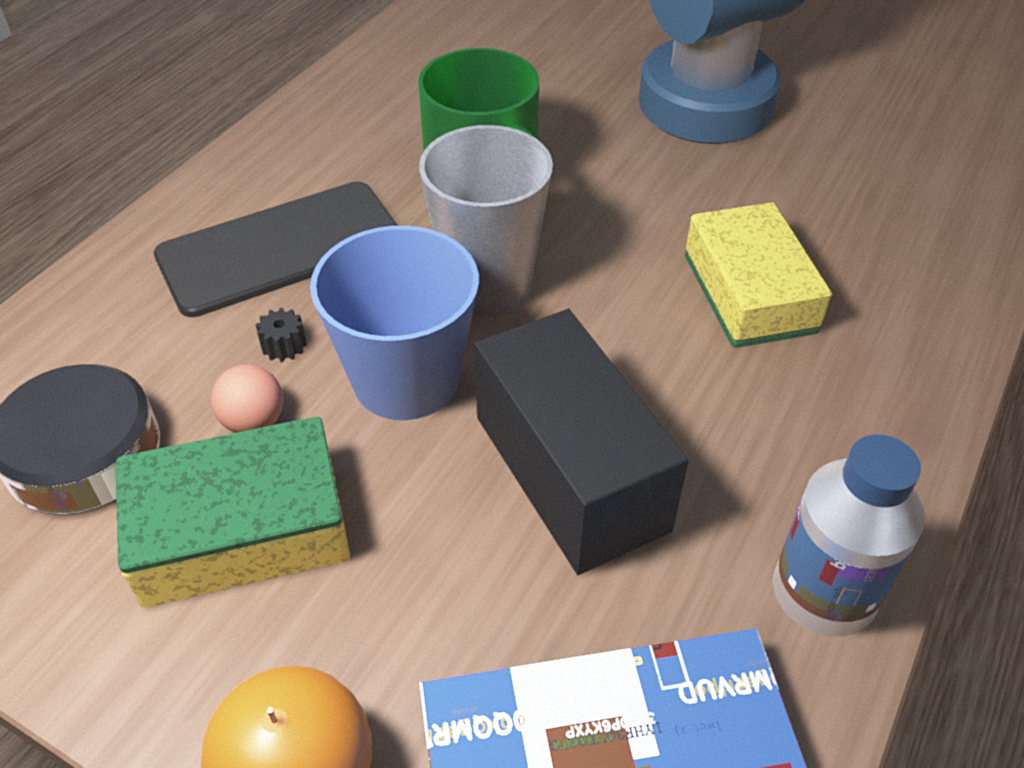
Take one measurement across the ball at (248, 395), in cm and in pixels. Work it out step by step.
True size ≈ 3.9 cm
Opposite edges: (211, 404), (281, 389)
Apparent size = √((281 − 211)² + (404 − 389)²) = 72 px
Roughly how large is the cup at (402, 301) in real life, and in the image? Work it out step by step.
True size ≈ 10.8 cm
Opposite edges: (370, 230), (448, 401)
Apparent size = √((448 − 370)² + (401 − 230)²) = 188 px
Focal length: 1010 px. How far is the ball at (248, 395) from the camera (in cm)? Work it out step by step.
Depth = focal length × true size ÷ apparent size = 1010 × 3.9 ÷ 72 = 54.7 cm
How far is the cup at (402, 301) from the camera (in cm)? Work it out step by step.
Depth = focal length × true size ÷ apparent size = 1010 × 10.8 ÷ 188 = 58.0 cm
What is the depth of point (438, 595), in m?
0.51
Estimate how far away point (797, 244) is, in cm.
63.8
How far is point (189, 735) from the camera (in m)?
0.47
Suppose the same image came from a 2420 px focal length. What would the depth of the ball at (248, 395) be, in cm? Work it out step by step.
Depth = focal length × true size ÷ apparent size = 2420 × 3.9 ÷ 72 = 131.1 cm
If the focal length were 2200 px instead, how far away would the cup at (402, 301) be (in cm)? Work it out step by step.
Depth = focal length × true size ÷ apparent size = 2200 × 10.8 ÷ 188 = 126.4 cm
